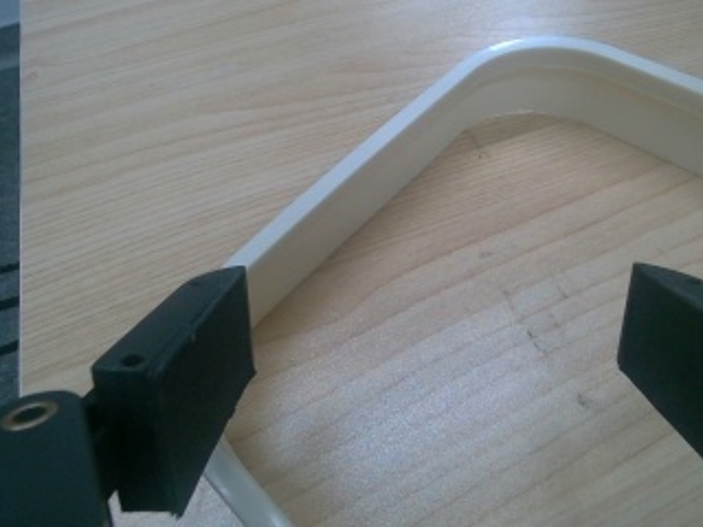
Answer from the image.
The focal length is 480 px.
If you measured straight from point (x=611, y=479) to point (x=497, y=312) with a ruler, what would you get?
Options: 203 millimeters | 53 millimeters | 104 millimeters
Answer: 53 millimeters
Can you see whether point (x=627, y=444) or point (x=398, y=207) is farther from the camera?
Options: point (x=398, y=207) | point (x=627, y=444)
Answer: point (x=398, y=207)
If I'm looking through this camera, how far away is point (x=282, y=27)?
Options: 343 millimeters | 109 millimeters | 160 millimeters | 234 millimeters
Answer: 234 millimeters
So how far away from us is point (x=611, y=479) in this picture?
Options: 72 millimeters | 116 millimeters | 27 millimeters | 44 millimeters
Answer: 116 millimeters
